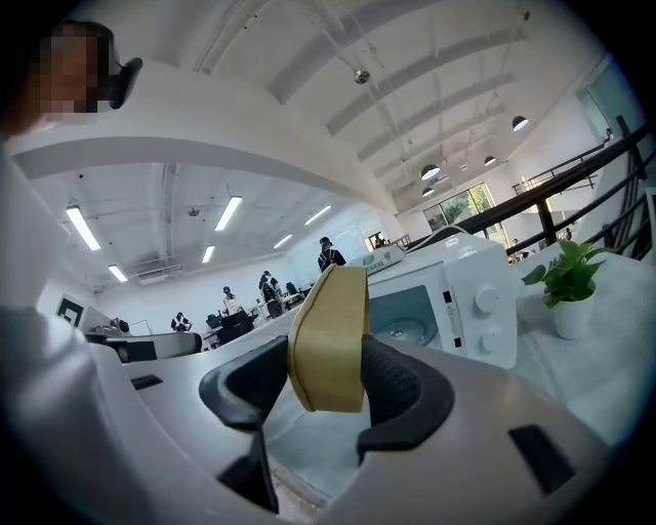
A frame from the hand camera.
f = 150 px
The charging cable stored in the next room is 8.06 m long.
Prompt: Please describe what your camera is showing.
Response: My black gripper is holding a yellowish object in front of an open white appliance, with a small potted plant to the right and several people in a bright white room behind.

Prompt: Estimate the distance from the camera to the spot at (330, 339). [m] Round it.
Response: 0.1 m

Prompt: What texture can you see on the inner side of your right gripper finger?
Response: It has a fine dotted or bumpy texture.

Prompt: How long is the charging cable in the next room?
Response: 8.06 m

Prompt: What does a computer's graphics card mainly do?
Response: It processes and renders images so they can be shown on a display.

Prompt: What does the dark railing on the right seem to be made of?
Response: Metal, painted dark

